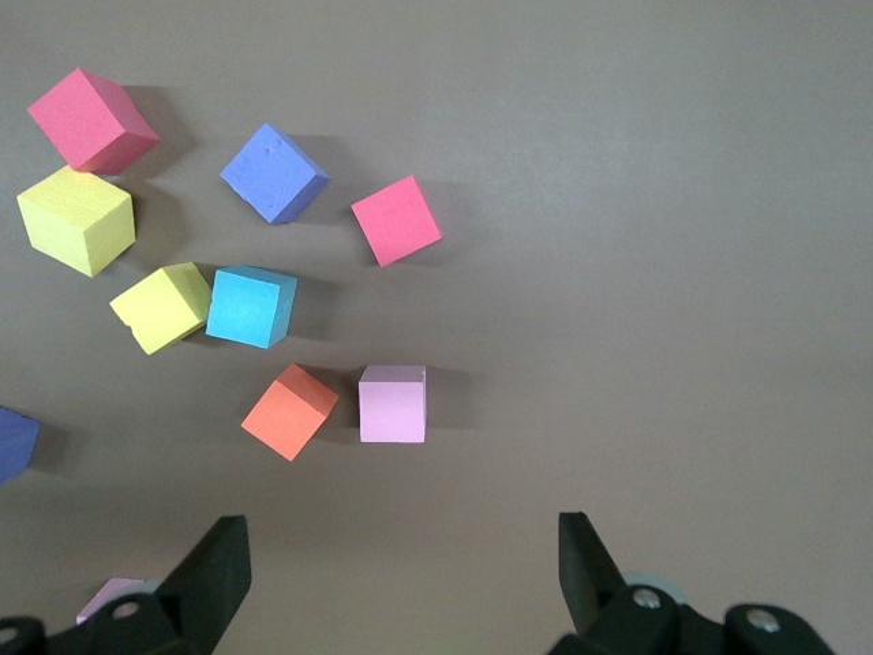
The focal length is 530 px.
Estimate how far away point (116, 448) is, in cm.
56.9
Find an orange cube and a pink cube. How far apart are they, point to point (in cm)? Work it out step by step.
Orange cube: pixel (289, 411), depth: about 48.9 cm
Pink cube: pixel (393, 404), depth: about 48.5 cm
Gap in the image plane: about 9.7 cm
Depth gap = 48.9 - 48.5 = 0.4 cm
Total distance = sqrt(gap in the image plane^2 + depth gap^2) = sqrt(9.7^2 + 0.4^2) = 9.7 cm
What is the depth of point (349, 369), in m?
0.543
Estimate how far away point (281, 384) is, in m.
0.485
